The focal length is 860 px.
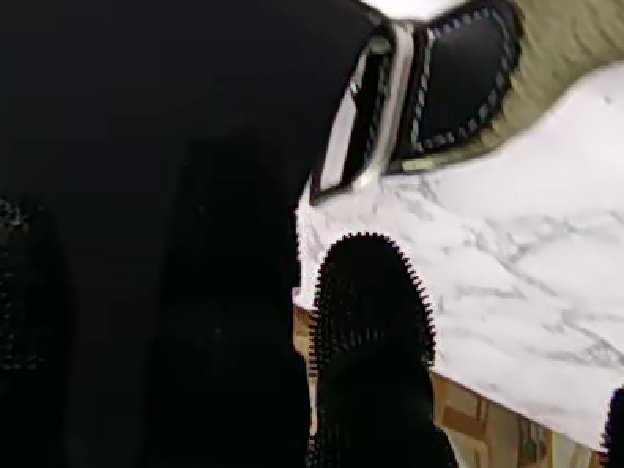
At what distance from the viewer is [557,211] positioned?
27.0cm

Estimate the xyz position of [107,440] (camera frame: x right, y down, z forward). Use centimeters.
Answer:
(-3.7, 3.7, 16.5)

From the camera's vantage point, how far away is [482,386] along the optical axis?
619mm

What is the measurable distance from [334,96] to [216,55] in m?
0.027

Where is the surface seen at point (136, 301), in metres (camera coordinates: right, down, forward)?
(-0.033, 0.012, 0.170)

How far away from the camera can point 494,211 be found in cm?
29.1

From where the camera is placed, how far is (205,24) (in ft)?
0.599

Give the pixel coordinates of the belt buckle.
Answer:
(390, 100)

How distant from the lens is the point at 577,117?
207 millimetres

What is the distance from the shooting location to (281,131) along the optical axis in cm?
18.4

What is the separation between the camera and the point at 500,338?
0.462 meters

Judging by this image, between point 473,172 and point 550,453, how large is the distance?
0.885 m

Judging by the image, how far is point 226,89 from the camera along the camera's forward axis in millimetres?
182
